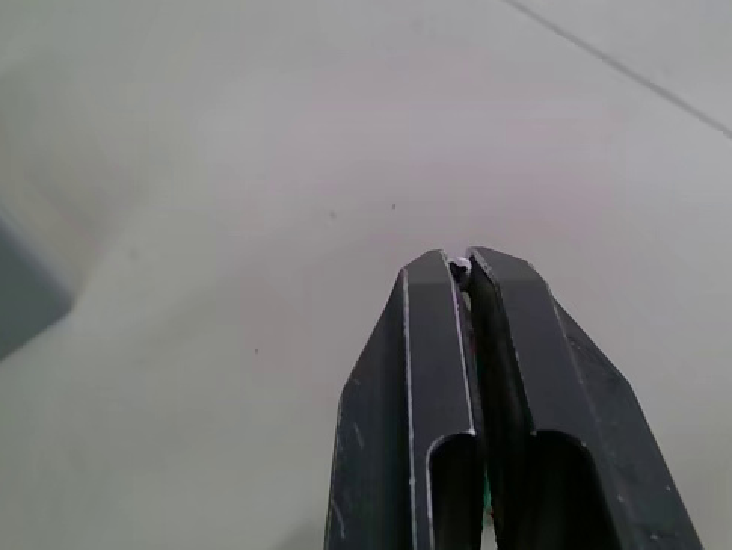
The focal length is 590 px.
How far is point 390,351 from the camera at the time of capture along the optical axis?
0.233 feet

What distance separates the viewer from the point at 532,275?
3.14 inches

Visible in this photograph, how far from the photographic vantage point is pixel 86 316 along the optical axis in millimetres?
169

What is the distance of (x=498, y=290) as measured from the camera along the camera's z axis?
0.076 metres

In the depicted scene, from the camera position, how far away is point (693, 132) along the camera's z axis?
190mm

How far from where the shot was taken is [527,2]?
0.769 ft

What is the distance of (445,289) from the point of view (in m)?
0.079

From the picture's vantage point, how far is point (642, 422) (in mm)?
64
